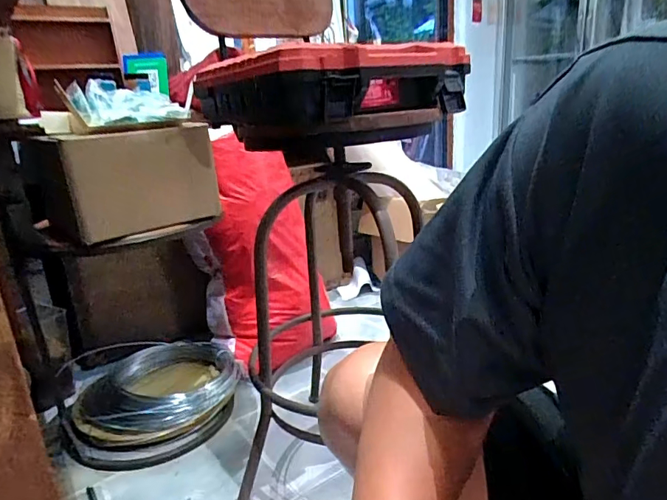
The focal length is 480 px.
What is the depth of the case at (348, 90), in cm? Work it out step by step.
Opposite edges: (193, 85), (464, 85)
Physical size ~ 42.9 cm
Apparent size = 464 - 193 = 271 px
Distance = focal length * physical size / apparent size = 480 * 42.9 / 271 = 76.0 cm
